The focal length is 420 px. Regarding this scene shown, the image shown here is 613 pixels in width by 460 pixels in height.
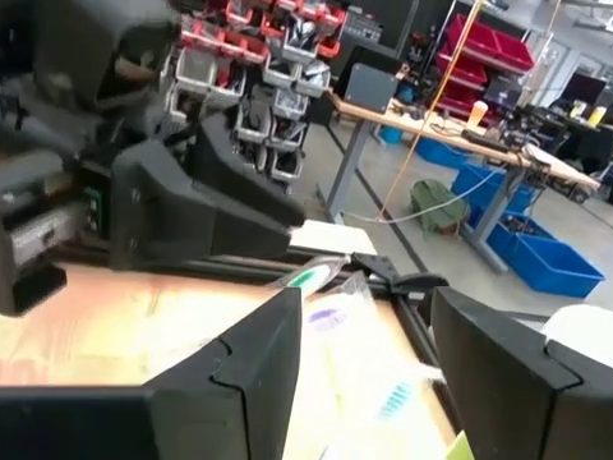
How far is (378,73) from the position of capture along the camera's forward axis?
198.5 cm

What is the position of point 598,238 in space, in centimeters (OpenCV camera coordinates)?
(303.6, 8.7, 410.8)

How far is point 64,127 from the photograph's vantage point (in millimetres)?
192

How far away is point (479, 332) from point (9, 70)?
242mm

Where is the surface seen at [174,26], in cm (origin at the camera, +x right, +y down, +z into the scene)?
(-6.5, -10.1, 20.8)

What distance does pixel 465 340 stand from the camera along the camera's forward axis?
8.3 centimetres

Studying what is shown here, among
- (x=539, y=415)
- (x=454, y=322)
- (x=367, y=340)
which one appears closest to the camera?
(x=539, y=415)

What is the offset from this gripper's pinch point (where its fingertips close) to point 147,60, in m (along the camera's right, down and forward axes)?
(-0.093, -0.102, 0.097)

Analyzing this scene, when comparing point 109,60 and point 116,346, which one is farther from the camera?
point 116,346

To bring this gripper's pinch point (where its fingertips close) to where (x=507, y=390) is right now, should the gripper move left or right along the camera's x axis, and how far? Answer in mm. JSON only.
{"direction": "right", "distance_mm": 18}

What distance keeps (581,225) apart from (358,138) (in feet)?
10.916

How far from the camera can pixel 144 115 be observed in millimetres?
215

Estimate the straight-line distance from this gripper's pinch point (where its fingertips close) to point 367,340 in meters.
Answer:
0.390

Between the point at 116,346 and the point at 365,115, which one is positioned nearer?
the point at 116,346

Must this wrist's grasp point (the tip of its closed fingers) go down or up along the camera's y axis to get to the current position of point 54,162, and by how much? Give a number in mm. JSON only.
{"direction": "up", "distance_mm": 43}

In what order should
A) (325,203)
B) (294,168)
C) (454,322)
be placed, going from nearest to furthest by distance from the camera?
(454,322), (294,168), (325,203)

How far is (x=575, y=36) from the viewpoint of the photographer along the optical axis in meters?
4.844

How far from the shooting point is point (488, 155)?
2.297 meters

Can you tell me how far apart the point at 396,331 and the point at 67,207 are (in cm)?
42.2

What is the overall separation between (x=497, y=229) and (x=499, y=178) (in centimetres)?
38.2

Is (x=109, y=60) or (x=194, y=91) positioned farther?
(x=194, y=91)

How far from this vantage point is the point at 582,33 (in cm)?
482.7

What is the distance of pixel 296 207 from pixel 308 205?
254.6 centimetres

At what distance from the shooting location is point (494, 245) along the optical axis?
3004 mm

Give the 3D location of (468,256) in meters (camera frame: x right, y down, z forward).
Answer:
(1.152, 0.187, 2.877)

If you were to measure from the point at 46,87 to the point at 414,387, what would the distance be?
0.411 meters

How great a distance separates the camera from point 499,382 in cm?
7.0
